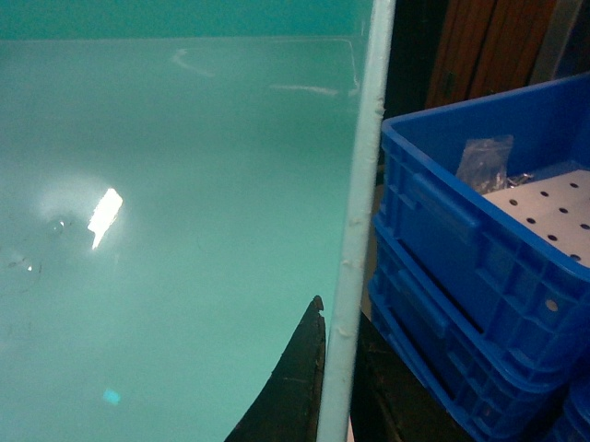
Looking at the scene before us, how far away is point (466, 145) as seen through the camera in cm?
54.8

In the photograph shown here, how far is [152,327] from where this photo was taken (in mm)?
160

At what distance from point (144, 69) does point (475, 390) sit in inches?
19.80

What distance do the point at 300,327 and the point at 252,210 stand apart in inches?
3.63

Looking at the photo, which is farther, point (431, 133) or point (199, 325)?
point (431, 133)

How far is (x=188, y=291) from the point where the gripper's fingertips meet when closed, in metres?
0.086

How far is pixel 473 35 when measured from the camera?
2.856ft

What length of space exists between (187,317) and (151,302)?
0.018m

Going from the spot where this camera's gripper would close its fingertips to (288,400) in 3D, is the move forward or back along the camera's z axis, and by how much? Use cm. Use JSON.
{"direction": "back", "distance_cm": 3.6}

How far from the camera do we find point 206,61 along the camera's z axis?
0.185 m

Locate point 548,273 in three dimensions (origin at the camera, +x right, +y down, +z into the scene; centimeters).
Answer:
(21.2, 3.9, 31.5)

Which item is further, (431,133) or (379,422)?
(431,133)

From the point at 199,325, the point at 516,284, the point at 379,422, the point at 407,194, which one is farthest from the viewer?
the point at 407,194

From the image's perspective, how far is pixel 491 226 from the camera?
35.2cm

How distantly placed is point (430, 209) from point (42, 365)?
1.251 feet

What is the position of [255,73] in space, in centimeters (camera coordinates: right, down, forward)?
(-2.2, -7.5, 18.0)

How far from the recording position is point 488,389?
43.8 centimetres

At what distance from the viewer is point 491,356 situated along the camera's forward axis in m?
0.404

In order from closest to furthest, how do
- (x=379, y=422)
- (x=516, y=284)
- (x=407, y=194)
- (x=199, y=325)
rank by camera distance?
(x=379, y=422)
(x=199, y=325)
(x=516, y=284)
(x=407, y=194)

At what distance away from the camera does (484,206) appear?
0.349 m

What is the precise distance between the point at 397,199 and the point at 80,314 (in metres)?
0.412

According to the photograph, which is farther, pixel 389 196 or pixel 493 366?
pixel 389 196

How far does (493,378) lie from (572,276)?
179mm

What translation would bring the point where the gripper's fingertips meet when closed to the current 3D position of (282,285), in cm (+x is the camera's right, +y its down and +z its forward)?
(-1.7, 0.2, 5.7)

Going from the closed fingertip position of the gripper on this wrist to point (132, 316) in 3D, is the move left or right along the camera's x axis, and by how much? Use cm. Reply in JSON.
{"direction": "left", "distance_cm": 8.3}

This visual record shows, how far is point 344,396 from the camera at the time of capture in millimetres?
73

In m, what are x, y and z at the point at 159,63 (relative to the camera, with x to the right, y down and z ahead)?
(-0.071, -0.083, 0.185)
